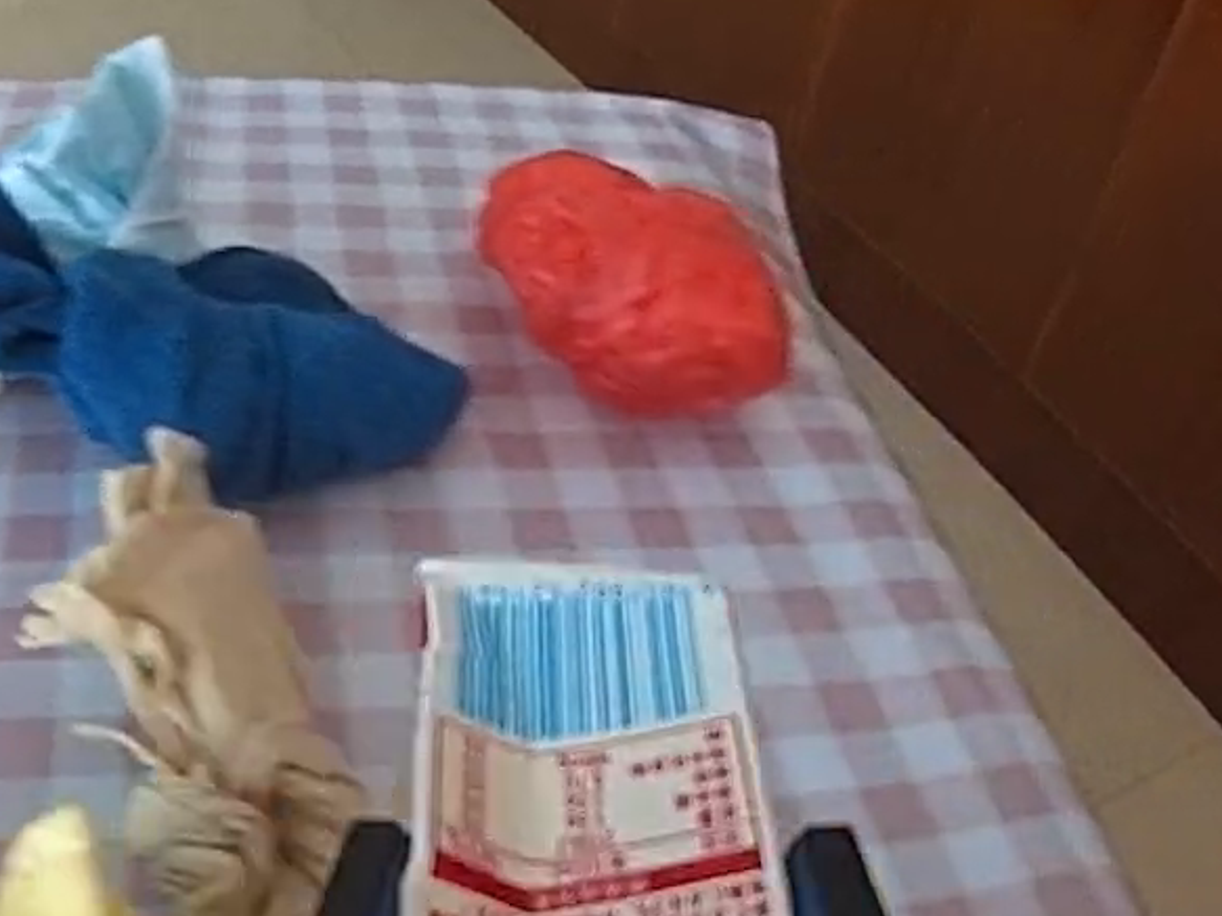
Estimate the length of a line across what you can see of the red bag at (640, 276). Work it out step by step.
Real size ≈ 5.8 cm
Edge pixels: (537, 343), (734, 216)
Apparent size = √((734 − 537)² + (343 − 216)²) = 234 px
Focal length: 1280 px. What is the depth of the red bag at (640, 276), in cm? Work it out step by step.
Depth = focal length × real size / apparent size = 1280 × 5.8 / 234 = 31.7 cm
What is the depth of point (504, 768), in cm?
11.8
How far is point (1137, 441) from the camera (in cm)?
100.9
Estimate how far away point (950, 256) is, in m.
1.15
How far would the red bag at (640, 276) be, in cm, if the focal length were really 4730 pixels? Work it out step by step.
Depth = focal length × real size / apparent size = 4730 × 5.8 / 234 = 117.2 cm
